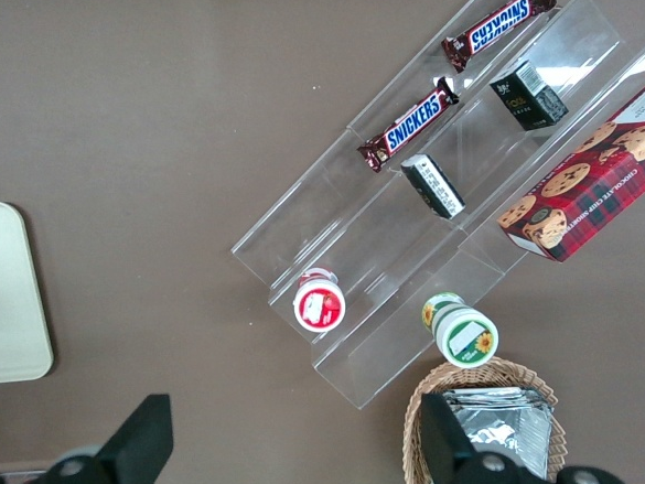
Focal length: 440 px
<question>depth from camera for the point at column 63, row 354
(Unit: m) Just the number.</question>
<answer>0.629</answer>
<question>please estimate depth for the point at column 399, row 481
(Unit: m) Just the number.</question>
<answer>0.664</answer>
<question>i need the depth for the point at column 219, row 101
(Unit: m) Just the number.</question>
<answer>0.576</answer>
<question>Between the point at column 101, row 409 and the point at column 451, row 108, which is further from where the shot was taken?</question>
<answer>point at column 101, row 409</answer>
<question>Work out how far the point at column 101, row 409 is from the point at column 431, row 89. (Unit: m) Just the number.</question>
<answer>0.643</answer>
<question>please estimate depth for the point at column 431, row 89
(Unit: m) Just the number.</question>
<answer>0.560</answer>
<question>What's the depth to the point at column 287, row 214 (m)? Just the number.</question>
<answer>0.600</answer>
